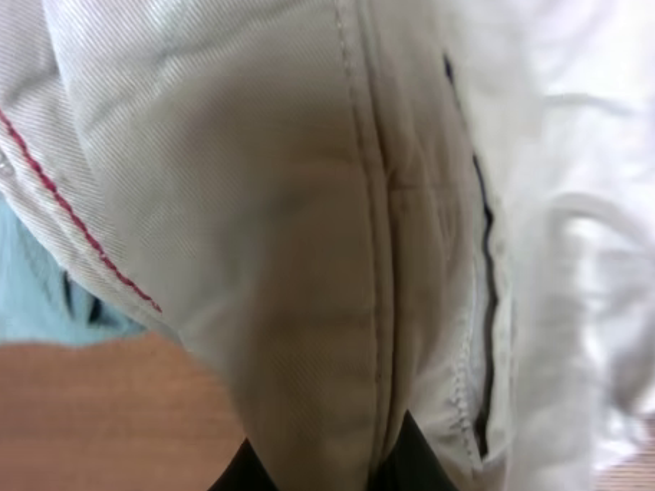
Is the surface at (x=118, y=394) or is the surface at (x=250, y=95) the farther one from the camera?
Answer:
The surface at (x=118, y=394).
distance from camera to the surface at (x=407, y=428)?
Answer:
Approx. 7.3 cm.
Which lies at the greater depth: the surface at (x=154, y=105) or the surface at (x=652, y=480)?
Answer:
The surface at (x=652, y=480).
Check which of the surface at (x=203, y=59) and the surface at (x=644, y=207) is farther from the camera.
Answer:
The surface at (x=644, y=207).
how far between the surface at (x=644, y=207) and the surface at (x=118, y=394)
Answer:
Approx. 37.8 cm.
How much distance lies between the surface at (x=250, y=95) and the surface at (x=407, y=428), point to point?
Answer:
Approx. 12.3 cm.
